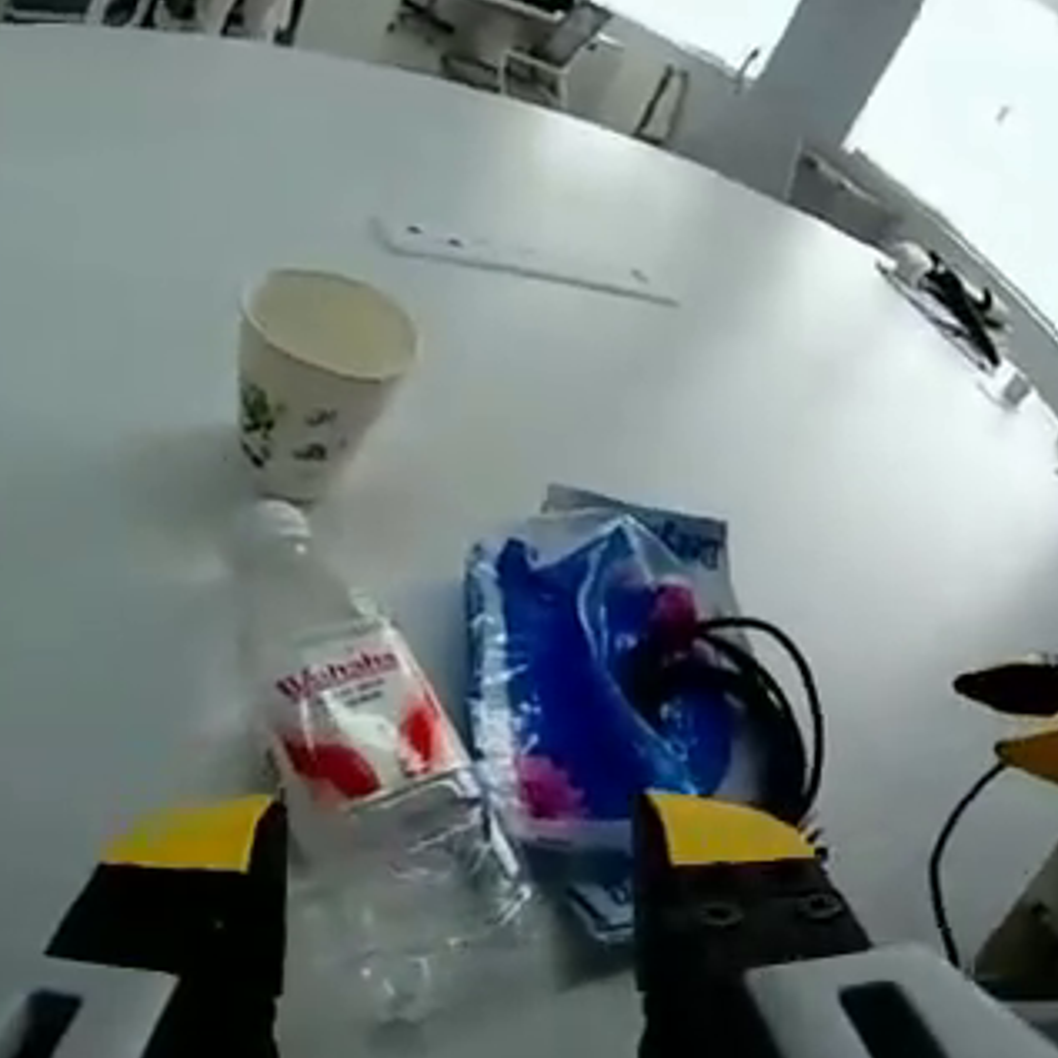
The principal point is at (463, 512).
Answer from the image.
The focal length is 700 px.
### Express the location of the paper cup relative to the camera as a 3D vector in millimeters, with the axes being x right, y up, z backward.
-61, 36, -254

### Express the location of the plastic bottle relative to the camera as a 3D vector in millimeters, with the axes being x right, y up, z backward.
-13, -109, -184

